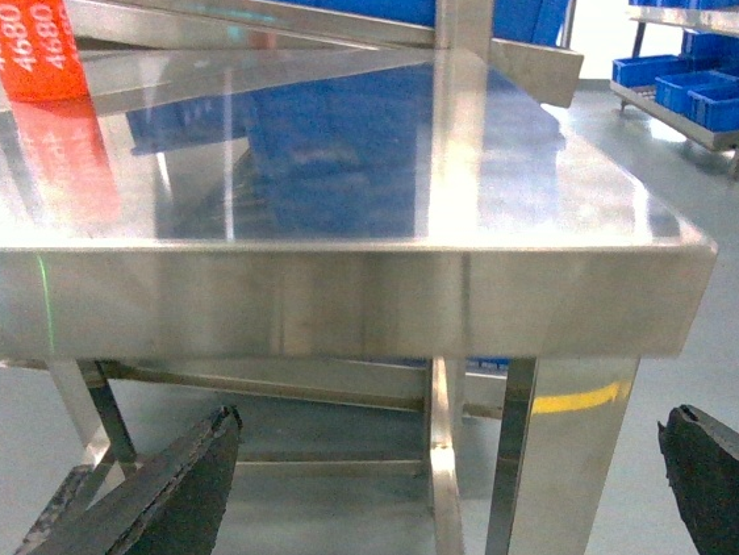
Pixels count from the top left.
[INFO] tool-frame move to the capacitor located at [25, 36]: 25 centimeters left, 5 centimeters up and 29 centimeters forward
